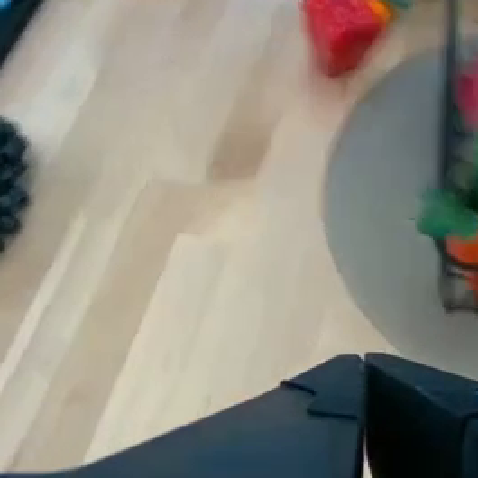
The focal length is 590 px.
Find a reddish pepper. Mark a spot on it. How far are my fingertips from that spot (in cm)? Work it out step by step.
Where the fingertips would meet: at (358, 390), depth ~ 11.0 cm
Reddish pepper: at (345, 22), depth ~ 51.2 cm
Ahead = object depth - fingertip depth = 51.2 - 11.0 = 40.2 cm
Right of the fingertips ~ 2.6 cm
Down from the fingertips ~ -25.3 cm
Total distance = sqrt(ahead**2 + right**2 + down**2) = sqrt(40.2**2 + 2.6**2 + (-25.3)**2) = 47.6 cm
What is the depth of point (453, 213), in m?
0.314
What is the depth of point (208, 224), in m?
0.508
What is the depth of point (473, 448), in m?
0.062
